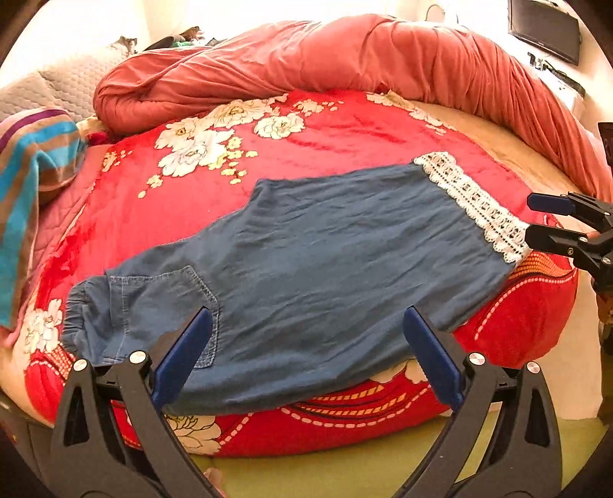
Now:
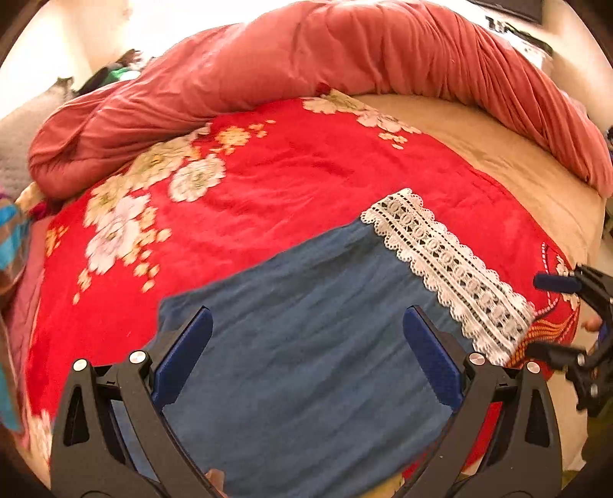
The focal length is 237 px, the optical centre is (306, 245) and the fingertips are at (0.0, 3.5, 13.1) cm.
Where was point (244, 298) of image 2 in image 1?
[331, 188]
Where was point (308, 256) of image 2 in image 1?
[379, 173]
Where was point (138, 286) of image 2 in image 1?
[226, 180]
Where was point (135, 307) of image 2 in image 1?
[220, 194]
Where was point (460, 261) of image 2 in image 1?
[481, 196]
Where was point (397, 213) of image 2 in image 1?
[438, 163]
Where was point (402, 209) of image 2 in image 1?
[441, 161]
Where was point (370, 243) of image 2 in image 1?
[420, 175]
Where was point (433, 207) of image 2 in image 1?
[463, 169]
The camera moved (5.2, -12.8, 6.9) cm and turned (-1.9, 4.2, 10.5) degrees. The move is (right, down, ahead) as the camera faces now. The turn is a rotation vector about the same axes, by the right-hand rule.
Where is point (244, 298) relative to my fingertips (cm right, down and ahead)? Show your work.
In image 1: (331, 188)
Lens distortion: small
Corrected for the turn = (331, 188) rotated by (1.9, -4.2, -10.5) degrees = (302, 178)
Parallax in y = 178 - 298 = -120 px
Pixels from centre = 178 - 245 = -67 px
Depth = (focal length * move down - pixels from centre * move ahead) / parallax = (237 * (-12.8) - (-67) * 6.9) / (-120) = (-3033.6 - (-462.3)) / (-120) = -2571.3 / (-120) = 21.4 cm
Right of the camera: about -5.8 cm
Down from the camera: about 5.1 cm
From the fingertips = (right, down, depth) - fingertips = (-5.8, 5.1, 21.4) - (0.0, 3.5, 13.1) = (-5.8, 1.6, 8.3) cm
Between the fingers? no
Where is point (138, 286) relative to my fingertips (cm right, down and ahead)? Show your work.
In image 1: (226, 180)
Lens distortion: too large to triangulate
Estimated depth: about 23.7 cm
Right of the camera: about -20.9 cm
Down from the camera: about 5.1 cm
From the fingertips = (right, down, depth) - fingertips = (-20.9, 5.1, 23.7) - (0.0, 3.5, 13.1) = (-20.9, 1.6, 10.6) cm
Between the fingers? no
